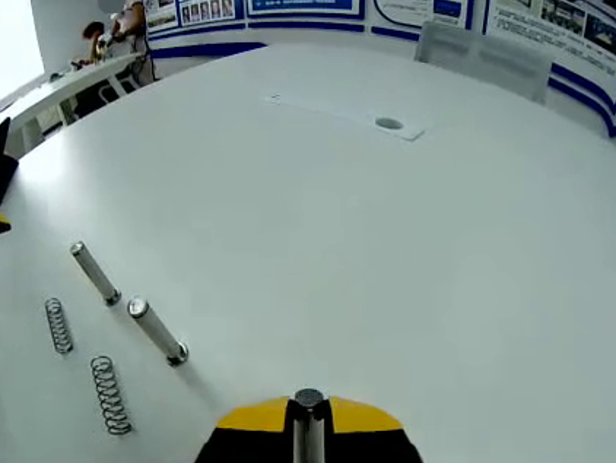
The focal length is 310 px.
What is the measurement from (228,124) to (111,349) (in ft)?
1.138

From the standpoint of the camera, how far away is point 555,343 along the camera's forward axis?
16.4cm

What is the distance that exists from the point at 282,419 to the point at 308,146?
1.061ft

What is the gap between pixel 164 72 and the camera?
3.416 meters

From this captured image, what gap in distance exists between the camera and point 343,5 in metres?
1.797

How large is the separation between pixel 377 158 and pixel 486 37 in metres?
0.727

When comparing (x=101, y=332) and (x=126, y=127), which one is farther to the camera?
(x=126, y=127)

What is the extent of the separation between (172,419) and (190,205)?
0.199 m

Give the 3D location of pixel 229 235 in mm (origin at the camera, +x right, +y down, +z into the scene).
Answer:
(-65, 3, 251)

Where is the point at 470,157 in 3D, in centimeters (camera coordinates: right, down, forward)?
(21.1, -10.0, 35.5)

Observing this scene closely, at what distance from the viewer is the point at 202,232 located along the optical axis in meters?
0.255

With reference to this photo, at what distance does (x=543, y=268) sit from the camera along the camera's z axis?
0.714 ft

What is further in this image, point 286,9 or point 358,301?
point 286,9

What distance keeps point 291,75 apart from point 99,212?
507 mm

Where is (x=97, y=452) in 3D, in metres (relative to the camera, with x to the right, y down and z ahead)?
(-0.130, 0.130, 0.118)

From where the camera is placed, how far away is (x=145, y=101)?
1.891 feet

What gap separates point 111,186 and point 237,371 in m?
0.290

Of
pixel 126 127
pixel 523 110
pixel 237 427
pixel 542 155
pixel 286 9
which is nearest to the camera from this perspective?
pixel 237 427

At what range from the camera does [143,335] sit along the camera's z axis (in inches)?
7.18

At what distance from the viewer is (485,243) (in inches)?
9.50

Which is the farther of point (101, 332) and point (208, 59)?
point (208, 59)

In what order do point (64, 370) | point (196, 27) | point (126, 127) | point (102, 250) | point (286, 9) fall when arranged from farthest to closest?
point (196, 27), point (286, 9), point (126, 127), point (102, 250), point (64, 370)

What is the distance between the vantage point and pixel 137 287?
213 mm
